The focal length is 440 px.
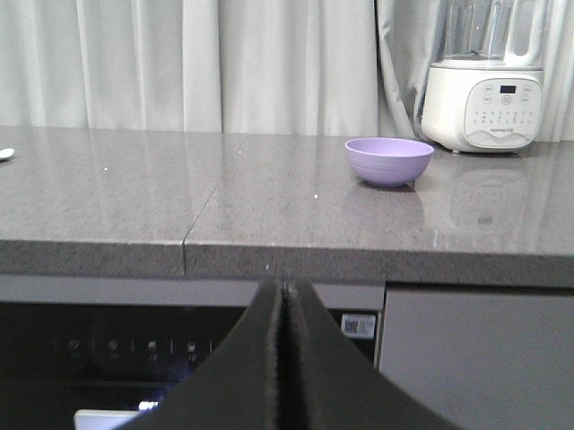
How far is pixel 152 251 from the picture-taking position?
483mm

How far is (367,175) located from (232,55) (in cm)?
54.5

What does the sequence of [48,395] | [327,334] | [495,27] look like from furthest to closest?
[495,27]
[48,395]
[327,334]

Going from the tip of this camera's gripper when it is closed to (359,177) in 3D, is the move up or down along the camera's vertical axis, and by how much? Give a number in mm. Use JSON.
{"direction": "up", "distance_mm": 70}

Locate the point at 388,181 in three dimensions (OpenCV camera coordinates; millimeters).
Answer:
(153, -31, 658)

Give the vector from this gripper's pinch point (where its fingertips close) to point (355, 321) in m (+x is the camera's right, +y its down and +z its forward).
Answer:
(0.084, 0.112, 0.412)

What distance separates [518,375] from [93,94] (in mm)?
1013

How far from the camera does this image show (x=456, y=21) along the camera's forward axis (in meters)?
0.952

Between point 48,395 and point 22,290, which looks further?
point 48,395

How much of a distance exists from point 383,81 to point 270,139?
0.305 m

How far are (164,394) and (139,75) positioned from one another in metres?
0.753

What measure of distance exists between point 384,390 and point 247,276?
1.429ft

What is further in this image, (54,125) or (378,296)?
(54,125)

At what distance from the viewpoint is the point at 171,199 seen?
61.3 cm

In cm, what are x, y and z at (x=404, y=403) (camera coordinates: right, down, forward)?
(1.8, 3.0, 6.6)

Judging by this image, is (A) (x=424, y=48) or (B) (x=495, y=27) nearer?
(B) (x=495, y=27)

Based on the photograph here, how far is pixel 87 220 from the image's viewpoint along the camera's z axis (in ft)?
1.756

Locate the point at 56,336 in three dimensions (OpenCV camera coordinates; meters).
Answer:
(-0.272, 0.161, 0.539)

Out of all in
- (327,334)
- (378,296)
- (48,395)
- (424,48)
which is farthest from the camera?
(424,48)

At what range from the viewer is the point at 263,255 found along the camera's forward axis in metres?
0.484

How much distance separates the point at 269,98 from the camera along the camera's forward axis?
1069mm

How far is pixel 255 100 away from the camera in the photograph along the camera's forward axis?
107.6 centimetres

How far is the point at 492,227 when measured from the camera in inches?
21.42

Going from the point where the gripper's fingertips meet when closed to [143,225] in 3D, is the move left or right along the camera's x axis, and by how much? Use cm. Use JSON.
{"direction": "left", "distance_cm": 16.6}

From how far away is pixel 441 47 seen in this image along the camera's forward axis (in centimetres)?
99.7

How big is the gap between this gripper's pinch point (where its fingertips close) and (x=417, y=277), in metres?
0.400

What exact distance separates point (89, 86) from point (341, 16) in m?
0.605
